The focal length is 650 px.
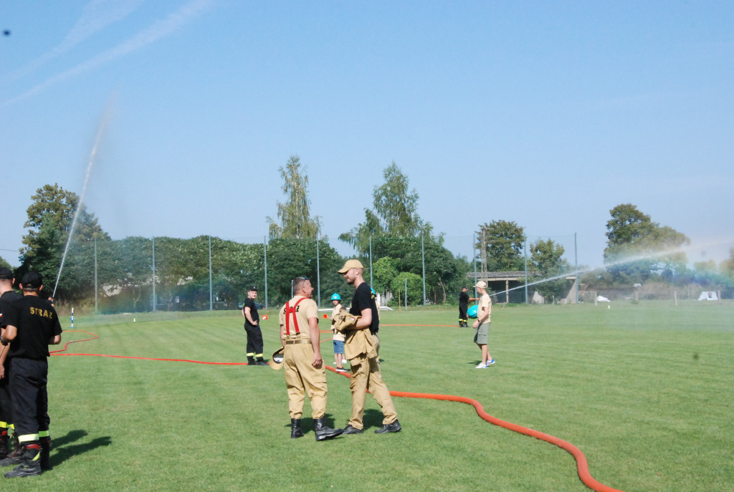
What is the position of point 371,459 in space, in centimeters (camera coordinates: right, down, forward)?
(5, 231, 702)

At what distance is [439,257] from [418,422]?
161ft

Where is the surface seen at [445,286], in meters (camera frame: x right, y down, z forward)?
(6.94, 3.55, 57.47)

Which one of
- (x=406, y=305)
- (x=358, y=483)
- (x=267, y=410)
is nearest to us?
(x=358, y=483)

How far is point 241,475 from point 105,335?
24789 millimetres

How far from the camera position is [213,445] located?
783cm

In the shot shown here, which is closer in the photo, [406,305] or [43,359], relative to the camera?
[43,359]

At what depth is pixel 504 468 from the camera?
21.2 feet

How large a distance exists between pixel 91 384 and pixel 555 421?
9.49 m

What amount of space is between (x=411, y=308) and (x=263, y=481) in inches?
1863

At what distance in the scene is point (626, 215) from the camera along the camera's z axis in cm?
7031

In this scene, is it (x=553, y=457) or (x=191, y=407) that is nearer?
(x=553, y=457)

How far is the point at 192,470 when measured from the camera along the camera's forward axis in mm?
6746

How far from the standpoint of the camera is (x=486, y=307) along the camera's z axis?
1420 centimetres

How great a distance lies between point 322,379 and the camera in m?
8.13

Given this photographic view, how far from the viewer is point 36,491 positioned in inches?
243

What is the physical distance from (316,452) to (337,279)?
4697cm

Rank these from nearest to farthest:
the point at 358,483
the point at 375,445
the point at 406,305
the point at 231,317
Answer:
the point at 358,483 < the point at 375,445 < the point at 231,317 < the point at 406,305

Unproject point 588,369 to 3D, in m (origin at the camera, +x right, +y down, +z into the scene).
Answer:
(4.57, 2.56, 13.44)

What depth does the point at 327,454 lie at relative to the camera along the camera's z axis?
24.0ft

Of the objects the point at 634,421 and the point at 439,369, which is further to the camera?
the point at 439,369

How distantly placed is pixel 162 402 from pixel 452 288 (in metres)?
47.9

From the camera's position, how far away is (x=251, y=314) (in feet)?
51.7
